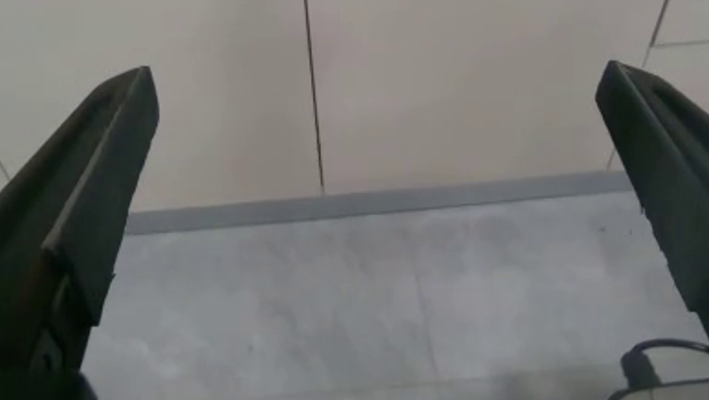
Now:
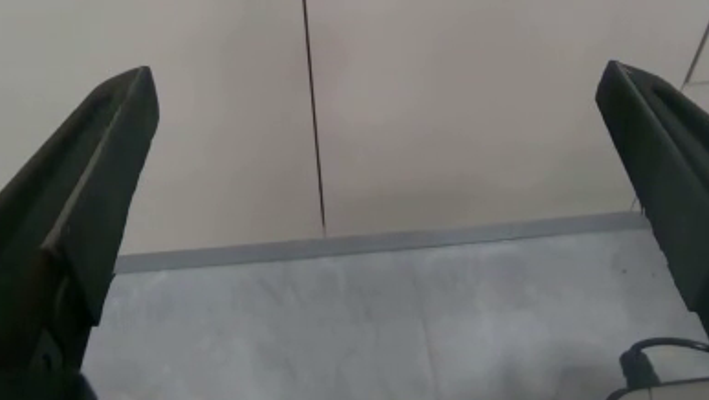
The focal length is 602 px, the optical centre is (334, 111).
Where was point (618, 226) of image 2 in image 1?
[597, 189]
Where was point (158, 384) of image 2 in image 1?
[169, 331]
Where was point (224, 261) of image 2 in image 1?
[229, 223]
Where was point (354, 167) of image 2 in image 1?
[349, 126]
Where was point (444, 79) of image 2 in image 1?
[430, 41]
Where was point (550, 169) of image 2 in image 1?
[530, 129]
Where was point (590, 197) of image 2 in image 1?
[569, 156]
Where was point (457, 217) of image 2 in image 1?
[445, 176]
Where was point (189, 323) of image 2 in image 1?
[197, 278]
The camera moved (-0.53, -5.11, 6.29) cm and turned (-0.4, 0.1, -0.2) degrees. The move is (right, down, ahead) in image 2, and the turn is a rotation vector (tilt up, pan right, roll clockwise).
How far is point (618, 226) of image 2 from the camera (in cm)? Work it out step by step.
In image 1: (597, 189)
Lens distortion: small
With the camera's turn undone = (597, 189) rotated by (0.4, -0.1, 0.2) degrees = (595, 186)
Parallax in y = 186 - 226 = -40 px
Pixels from centre = 186 - 111 = 75 px
Depth = (focal length · move down - pixels from centre · move ahead) / parallax = (602 · (-5.11) - 75 · 6.29) / (-40) = (-3076.22 - 471.75) / (-40) = -3547.97 / (-40) = 88.7 cm
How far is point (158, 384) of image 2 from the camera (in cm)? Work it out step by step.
In image 1: (169, 331)
Lens distortion: small
With the camera's turn undone = (169, 331) rotated by (0.4, -0.1, 0.2) degrees = (168, 326)
Parallax in y = 326 - 384 = -58 px
Pixels from centre = 326 - 111 = 215 px
Depth = (focal length · move down - pixels from centre · move ahead) / parallax = (602 · (-5.11) - 215 · 6.29) / (-58) = (-3076.22 - 1352.35) / (-58) = -4428.57 / (-58) = 76.4 cm
